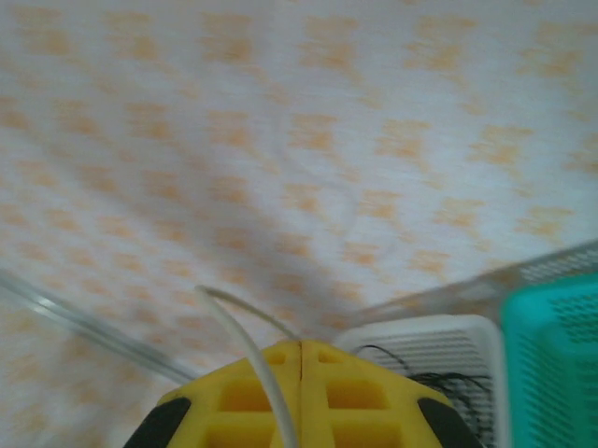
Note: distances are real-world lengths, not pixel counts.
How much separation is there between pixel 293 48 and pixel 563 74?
23.2cm

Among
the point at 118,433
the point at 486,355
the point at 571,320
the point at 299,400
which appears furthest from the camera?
the point at 118,433

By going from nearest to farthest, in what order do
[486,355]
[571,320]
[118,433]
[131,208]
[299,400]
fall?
[299,400] < [571,320] < [486,355] < [131,208] < [118,433]

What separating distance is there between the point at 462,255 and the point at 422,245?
5.4 centimetres

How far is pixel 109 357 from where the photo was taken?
0.828 meters

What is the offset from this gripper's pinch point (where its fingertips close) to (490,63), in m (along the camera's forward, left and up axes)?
(0.217, -0.160, 0.170)

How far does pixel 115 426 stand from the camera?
78.4cm

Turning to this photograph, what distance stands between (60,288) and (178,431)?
0.836 metres

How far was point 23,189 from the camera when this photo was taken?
53.5 cm

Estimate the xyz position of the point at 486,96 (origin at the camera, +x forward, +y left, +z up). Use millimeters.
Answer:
(330, -167, 113)

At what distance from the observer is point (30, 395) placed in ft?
2.298

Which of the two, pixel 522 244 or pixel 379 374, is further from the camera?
pixel 522 244

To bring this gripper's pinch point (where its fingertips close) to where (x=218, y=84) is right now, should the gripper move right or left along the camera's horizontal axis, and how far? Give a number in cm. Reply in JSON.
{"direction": "left", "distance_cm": 8.6}

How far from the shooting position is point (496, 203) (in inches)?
16.25

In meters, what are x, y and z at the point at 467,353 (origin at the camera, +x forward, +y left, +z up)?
(0.497, -0.226, -0.181)

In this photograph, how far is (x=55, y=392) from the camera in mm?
731

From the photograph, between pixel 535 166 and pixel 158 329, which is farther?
pixel 158 329

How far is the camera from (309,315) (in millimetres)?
648

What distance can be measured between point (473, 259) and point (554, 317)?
11.1 centimetres

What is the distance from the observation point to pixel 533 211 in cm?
41.1

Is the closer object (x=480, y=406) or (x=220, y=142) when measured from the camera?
(x=220, y=142)

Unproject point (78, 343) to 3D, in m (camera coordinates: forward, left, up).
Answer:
(0.790, 0.491, -0.269)

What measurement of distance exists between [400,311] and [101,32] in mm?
540

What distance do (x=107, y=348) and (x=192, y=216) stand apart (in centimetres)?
52.2

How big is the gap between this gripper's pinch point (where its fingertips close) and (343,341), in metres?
0.528

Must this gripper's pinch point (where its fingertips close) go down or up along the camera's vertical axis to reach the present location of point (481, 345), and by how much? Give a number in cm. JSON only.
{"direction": "down", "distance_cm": 12.6}

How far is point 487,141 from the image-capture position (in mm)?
361
